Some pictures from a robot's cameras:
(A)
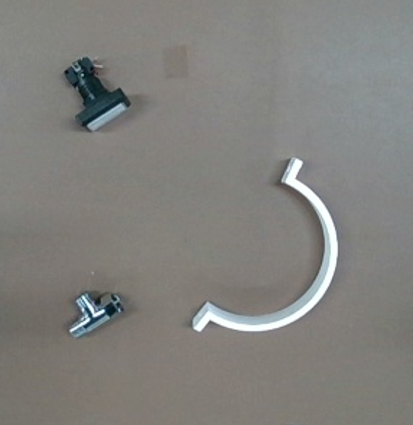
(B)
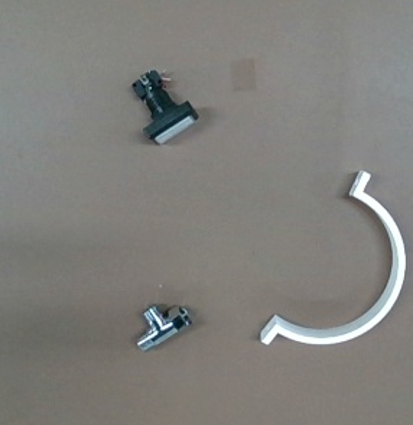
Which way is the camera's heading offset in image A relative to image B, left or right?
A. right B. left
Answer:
A. right
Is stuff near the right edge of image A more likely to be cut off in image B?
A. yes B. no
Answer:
A. yes
